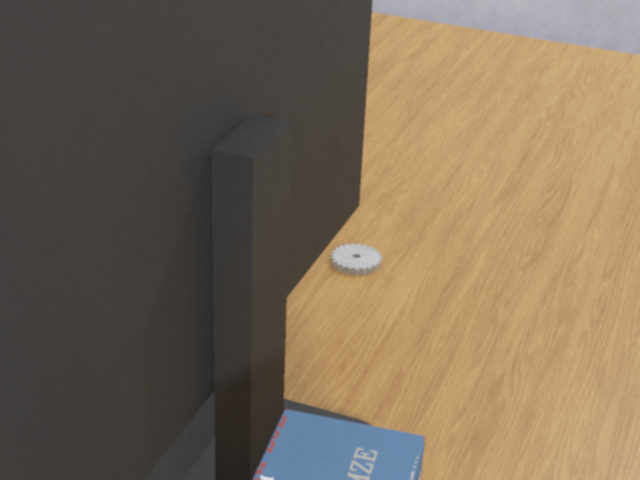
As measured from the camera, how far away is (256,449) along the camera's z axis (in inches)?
27.18

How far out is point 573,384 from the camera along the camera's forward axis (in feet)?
2.883

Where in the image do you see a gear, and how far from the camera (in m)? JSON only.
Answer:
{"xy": [356, 259], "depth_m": 1.027}

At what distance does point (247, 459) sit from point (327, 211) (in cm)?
21.5

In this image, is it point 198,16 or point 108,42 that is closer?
point 108,42

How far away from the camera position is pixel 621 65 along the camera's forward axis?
61.27 inches

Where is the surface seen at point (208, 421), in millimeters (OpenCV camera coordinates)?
(-84, 136, 804)

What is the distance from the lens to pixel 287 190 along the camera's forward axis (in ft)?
2.105

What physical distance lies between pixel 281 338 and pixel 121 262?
7.62 inches

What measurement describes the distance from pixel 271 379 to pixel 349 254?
35.9 cm

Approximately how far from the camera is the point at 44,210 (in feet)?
1.459

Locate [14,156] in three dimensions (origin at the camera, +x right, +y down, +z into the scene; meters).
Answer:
(-0.119, -0.032, 0.416)

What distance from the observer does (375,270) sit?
3.347ft

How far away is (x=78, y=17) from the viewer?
0.438 metres

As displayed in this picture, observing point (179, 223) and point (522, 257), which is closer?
point (179, 223)

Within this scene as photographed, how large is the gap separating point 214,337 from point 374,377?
0.851 ft

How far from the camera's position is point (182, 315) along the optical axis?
600 millimetres
